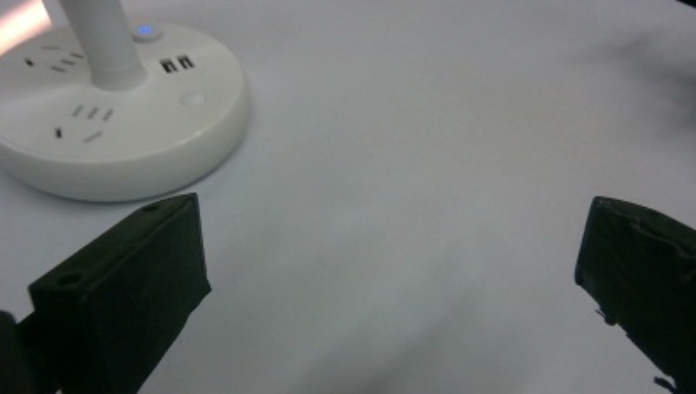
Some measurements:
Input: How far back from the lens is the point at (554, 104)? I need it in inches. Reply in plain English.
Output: The point at (554, 104) lies at roughly 10.8in from the camera.
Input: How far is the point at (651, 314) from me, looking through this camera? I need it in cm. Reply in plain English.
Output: Looking through the camera, the point at (651, 314) is about 6.7cm away.
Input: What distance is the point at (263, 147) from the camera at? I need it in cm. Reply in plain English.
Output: The point at (263, 147) sits 20.5cm from the camera.
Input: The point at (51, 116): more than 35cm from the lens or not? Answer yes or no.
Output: no
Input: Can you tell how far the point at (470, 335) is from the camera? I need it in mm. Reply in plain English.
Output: The camera is separated from the point at (470, 335) by 156mm.
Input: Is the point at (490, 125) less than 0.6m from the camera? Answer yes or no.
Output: yes
